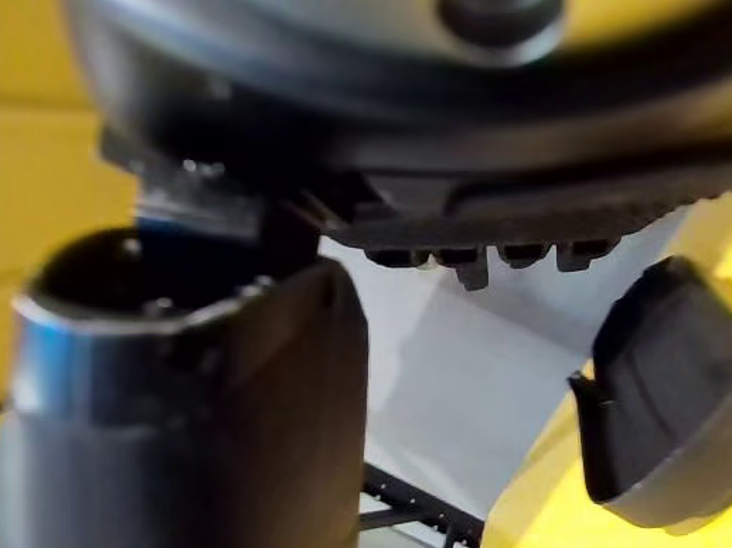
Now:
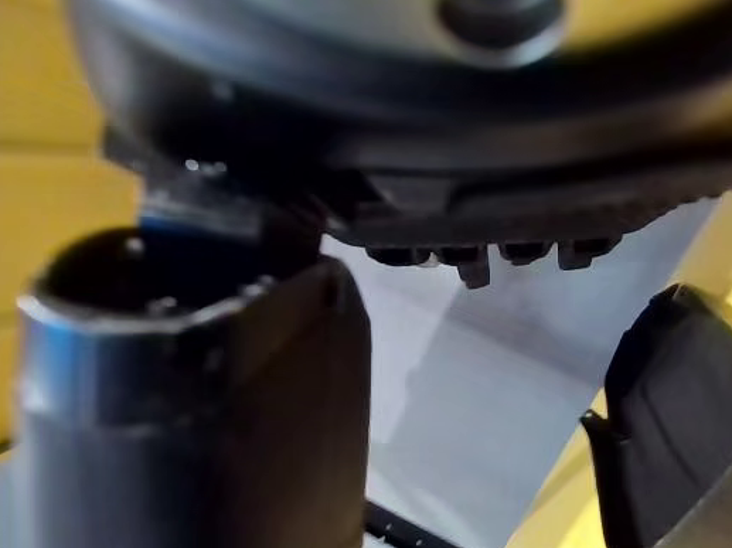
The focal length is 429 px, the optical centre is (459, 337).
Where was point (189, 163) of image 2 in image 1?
on the gripper
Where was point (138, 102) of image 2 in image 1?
on the gripper
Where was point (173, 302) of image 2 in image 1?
on the gripper
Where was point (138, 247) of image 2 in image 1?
on the gripper
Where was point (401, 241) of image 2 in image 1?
on the gripper
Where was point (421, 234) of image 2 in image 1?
on the gripper
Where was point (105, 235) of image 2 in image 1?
on the gripper
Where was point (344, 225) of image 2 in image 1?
on the gripper
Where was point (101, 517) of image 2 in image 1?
on the gripper
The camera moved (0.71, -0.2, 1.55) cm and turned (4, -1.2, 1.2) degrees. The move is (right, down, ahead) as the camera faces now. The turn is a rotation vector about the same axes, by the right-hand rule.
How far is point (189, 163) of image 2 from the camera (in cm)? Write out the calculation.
Same point in image 1: it moves with the camera, so can't triangulate
Estimated depth ≈ 5.2 cm
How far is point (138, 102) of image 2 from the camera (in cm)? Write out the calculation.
Same point in image 1: it moves with the camera, so can't triangulate
Estimated depth ≈ 4.9 cm
